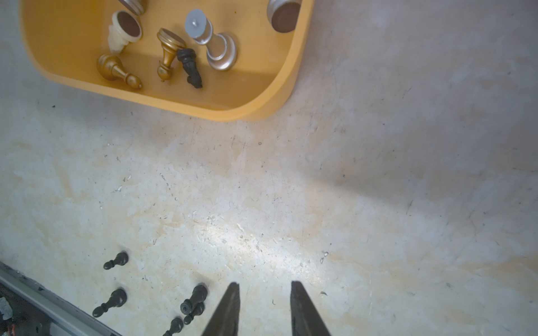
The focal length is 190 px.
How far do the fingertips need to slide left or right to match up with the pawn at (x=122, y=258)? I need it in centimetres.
18.2 cm left
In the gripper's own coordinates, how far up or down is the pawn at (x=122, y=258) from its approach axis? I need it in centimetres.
10.5 cm down
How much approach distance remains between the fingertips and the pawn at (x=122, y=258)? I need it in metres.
approx. 0.105 m
